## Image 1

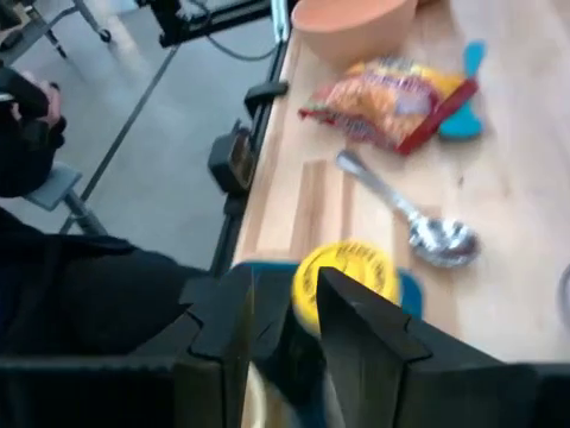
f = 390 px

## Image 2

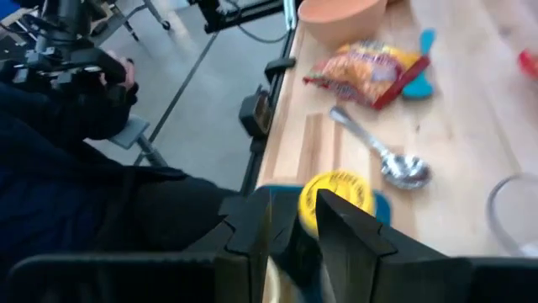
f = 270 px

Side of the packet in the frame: right.
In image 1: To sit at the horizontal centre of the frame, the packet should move left.
